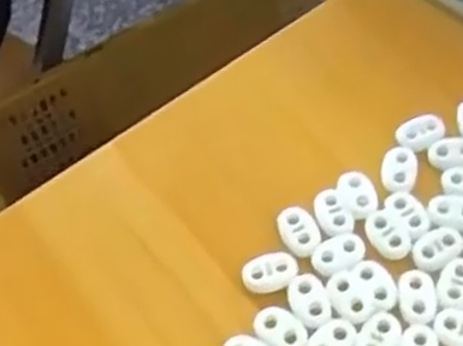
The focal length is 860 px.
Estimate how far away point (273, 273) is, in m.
0.351
